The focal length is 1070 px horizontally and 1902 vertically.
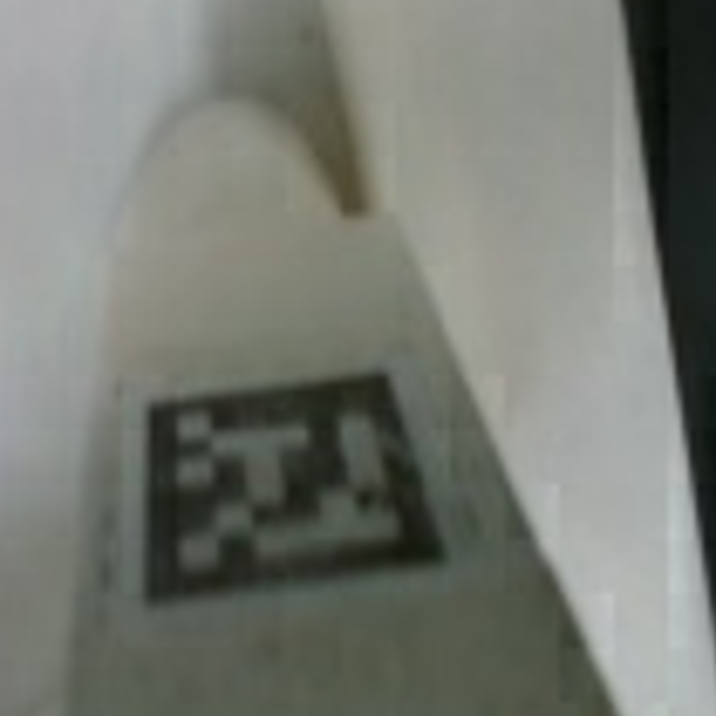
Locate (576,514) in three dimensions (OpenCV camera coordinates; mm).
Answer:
(25, 10, 127)

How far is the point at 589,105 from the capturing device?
118 mm

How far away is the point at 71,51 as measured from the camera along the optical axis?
0.132 m

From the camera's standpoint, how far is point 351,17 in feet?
0.366

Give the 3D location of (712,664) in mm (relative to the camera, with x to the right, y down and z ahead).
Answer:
(42, 21, 135)

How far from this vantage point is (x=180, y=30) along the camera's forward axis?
13.4 centimetres

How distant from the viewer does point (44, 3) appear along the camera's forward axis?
0.429 ft

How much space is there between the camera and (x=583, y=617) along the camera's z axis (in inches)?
5.10

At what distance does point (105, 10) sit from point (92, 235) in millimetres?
17

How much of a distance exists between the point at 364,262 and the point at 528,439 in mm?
27

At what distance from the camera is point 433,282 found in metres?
0.119

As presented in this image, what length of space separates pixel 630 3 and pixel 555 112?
1.32 inches

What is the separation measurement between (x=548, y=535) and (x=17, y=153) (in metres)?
0.070

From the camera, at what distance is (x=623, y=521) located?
0.421ft

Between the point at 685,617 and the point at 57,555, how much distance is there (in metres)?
0.080

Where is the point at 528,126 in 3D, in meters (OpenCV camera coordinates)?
(0.018, -0.014, 0.117)

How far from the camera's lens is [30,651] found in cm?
14.6
